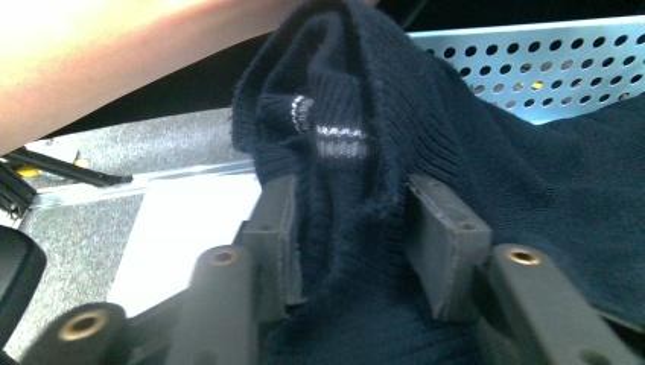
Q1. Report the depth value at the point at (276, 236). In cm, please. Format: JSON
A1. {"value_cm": 7.4}

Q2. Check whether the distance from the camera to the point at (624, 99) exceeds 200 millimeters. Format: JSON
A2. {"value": true}

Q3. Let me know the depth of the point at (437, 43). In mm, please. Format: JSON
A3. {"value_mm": 228}

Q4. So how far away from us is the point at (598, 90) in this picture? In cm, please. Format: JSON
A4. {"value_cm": 25.6}

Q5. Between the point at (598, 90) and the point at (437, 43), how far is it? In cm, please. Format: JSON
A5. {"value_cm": 14.1}

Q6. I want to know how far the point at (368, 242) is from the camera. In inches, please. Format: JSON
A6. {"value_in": 3.7}

